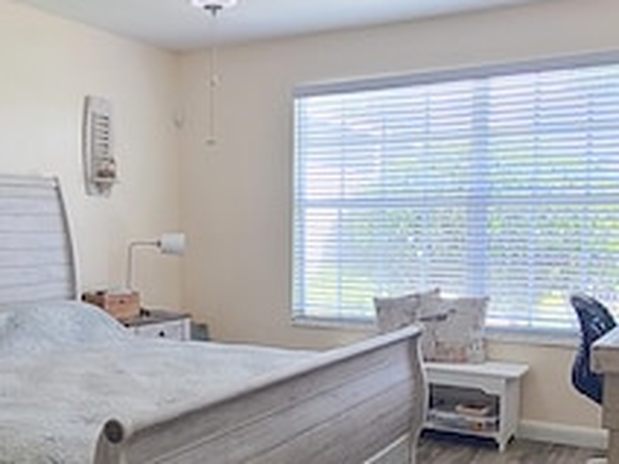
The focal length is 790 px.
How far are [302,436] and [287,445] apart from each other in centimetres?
10

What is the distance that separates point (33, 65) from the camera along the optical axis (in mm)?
4298

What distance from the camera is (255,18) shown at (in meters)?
4.60

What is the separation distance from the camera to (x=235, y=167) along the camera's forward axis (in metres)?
5.29

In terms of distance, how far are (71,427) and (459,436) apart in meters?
2.73

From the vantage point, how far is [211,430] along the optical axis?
80.2 inches

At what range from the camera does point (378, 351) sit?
311cm

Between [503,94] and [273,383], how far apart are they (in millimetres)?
2779

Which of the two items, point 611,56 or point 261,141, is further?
point 261,141

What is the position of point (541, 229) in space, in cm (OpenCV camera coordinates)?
(125, 0, 445)

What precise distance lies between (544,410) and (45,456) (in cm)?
320

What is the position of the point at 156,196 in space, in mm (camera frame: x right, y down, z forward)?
(-1033, -224, 5250)

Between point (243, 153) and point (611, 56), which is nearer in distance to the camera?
point (611, 56)

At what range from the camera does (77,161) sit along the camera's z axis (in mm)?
4564

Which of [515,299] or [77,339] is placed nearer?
[77,339]

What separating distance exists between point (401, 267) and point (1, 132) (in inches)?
94.9

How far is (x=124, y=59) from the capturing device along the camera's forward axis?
4975 millimetres

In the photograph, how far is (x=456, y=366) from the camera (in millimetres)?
4422

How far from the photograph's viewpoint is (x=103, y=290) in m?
4.72

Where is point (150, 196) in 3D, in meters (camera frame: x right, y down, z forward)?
(-1.06, -0.22, 5.19)

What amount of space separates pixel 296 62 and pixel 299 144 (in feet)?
1.64
